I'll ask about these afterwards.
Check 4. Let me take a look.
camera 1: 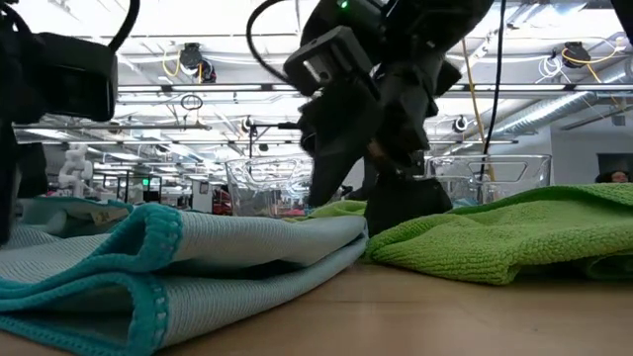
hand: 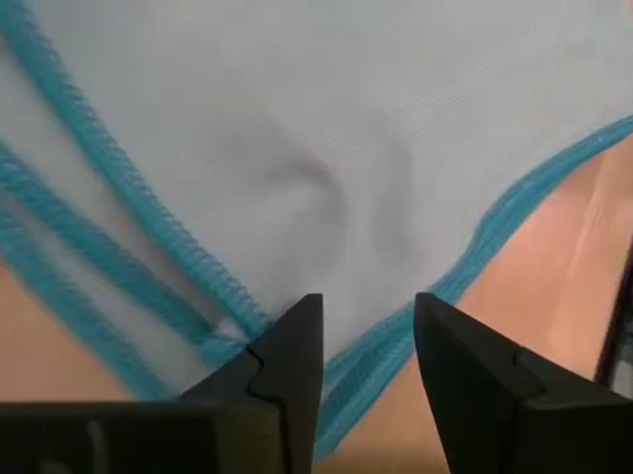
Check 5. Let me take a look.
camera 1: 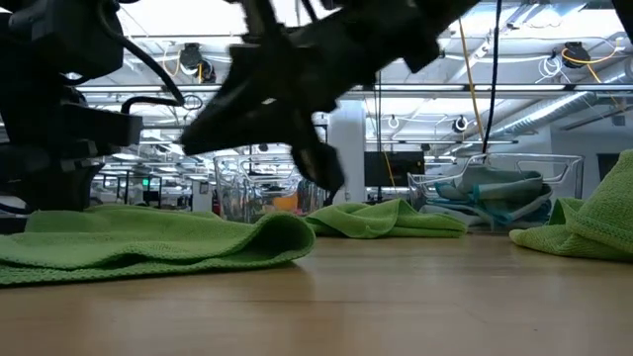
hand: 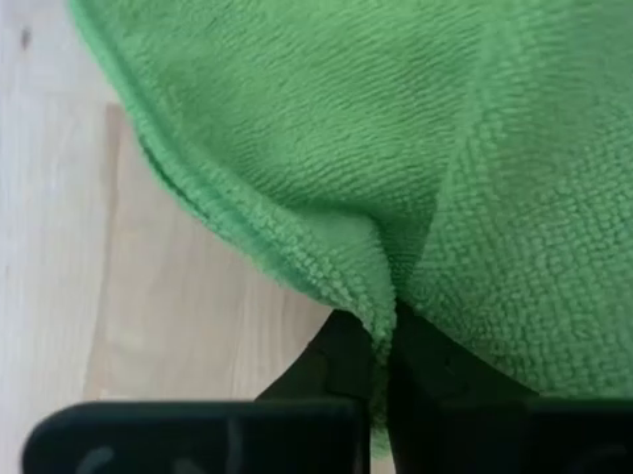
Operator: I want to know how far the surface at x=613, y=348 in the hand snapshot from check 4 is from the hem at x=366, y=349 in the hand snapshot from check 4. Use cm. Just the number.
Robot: 15.1
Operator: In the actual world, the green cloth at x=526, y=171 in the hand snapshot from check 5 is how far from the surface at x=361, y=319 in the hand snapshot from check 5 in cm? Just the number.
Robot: 4.9
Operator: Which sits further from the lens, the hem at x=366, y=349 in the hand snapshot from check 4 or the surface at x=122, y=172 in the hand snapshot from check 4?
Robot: hem at x=366, y=349 in the hand snapshot from check 4
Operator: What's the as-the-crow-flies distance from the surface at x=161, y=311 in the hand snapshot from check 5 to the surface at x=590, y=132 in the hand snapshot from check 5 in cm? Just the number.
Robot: 12.1
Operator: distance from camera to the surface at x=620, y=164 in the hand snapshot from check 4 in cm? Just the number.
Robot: 20.5
